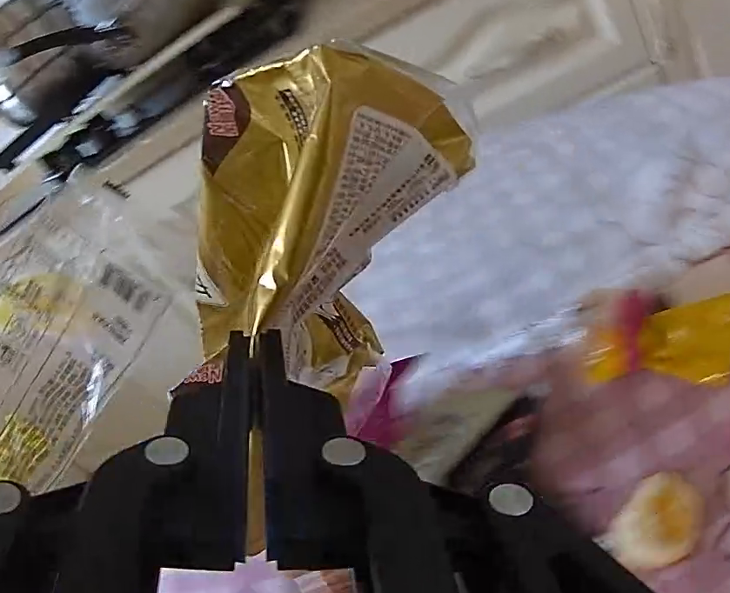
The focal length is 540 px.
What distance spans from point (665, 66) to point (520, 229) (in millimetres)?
569

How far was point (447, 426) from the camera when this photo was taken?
0.250m

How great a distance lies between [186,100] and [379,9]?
1.182 ft

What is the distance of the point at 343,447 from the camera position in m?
0.087

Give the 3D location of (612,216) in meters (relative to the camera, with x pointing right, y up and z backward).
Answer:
(0.150, 0.041, -0.296)

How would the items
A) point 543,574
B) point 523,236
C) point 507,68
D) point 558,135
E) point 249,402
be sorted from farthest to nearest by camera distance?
point 507,68 > point 558,135 > point 523,236 > point 249,402 > point 543,574

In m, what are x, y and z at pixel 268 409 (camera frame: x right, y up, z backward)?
(-0.017, -0.021, -0.098)

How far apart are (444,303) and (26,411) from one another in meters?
0.236

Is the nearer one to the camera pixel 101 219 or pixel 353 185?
pixel 353 185

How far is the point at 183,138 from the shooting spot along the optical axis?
2.361ft

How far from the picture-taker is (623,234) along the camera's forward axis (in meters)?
0.283

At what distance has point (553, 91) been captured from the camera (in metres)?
0.694

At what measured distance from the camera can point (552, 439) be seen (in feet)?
0.757

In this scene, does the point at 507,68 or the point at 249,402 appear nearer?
the point at 249,402

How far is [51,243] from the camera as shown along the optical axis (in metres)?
0.213

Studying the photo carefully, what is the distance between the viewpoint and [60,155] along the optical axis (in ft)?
3.165

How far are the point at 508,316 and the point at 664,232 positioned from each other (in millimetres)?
101

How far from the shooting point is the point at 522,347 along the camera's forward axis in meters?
0.273

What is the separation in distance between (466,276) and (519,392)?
0.097 metres

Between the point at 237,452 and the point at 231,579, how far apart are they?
0.214 m

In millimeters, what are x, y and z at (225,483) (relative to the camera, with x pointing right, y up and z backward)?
(-20, -30, -79)

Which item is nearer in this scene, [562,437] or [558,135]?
[562,437]

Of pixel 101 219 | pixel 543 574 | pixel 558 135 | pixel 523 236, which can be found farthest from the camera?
pixel 558 135
